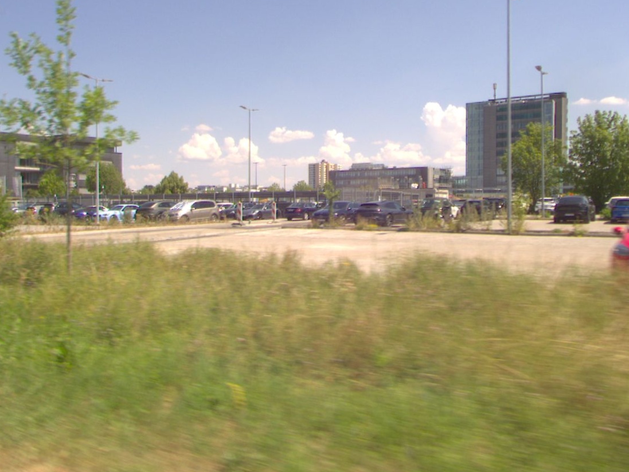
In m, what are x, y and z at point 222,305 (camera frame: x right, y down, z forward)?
(-1.21, 0.89, 7.51)

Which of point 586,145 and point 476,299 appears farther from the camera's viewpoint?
point 586,145

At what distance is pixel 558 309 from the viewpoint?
621 centimetres

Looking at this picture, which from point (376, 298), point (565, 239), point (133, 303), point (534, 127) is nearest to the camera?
point (376, 298)

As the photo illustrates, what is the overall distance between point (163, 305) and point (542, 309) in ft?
14.5

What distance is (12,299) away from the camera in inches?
317

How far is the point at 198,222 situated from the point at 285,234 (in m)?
13.1

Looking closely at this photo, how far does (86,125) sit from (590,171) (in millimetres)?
51759

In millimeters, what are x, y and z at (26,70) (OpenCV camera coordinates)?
(-4473, -2476, 8750)

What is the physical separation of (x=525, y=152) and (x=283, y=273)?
4988 cm

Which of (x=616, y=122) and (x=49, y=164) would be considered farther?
(x=616, y=122)

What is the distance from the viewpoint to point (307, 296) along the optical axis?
722 cm

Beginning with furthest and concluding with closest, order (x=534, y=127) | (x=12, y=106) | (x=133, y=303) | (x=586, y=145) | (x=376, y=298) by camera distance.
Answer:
(x=534, y=127) > (x=586, y=145) > (x=12, y=106) > (x=133, y=303) > (x=376, y=298)

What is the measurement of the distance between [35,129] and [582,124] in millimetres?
52659

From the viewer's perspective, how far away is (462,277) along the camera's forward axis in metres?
7.41

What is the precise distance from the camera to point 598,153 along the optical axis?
4970 centimetres

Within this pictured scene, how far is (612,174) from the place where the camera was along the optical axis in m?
49.8

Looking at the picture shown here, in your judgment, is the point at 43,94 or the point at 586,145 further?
the point at 586,145

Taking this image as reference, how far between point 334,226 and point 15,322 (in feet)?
73.5

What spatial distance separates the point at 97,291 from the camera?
811 centimetres

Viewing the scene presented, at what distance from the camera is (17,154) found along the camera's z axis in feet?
28.8

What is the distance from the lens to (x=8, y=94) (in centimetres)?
839

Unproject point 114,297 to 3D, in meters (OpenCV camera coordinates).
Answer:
(-2.89, 0.86, 8.23)
